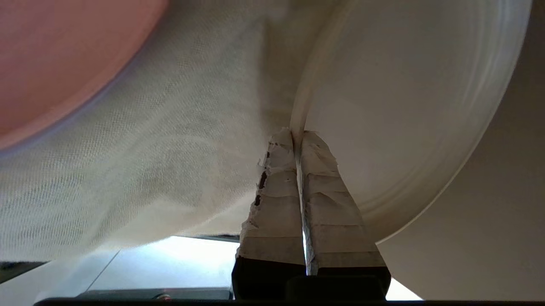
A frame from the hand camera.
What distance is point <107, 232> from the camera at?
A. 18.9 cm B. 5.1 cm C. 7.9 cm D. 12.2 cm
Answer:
D. 12.2 cm
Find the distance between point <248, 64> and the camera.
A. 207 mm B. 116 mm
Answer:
B. 116 mm
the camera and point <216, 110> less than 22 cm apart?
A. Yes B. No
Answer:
A. Yes
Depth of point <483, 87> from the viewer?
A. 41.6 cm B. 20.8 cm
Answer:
B. 20.8 cm
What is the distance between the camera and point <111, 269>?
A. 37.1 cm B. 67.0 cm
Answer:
A. 37.1 cm
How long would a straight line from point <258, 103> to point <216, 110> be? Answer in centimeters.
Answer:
2.1 cm.
